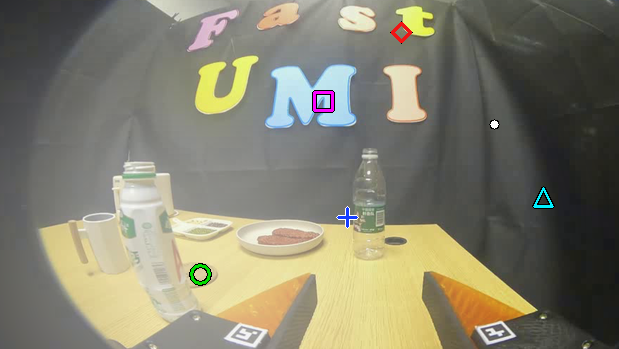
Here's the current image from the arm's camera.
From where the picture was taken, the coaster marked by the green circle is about 314 millimeters away.
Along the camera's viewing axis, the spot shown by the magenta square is 818 millimeters out.
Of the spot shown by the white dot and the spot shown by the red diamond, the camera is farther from the spot shown by the red diamond.
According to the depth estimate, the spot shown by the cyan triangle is 451 millimeters from the camera.
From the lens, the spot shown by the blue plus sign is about 806 millimeters away.
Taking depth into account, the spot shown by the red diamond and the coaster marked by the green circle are 1105 millimeters apart.
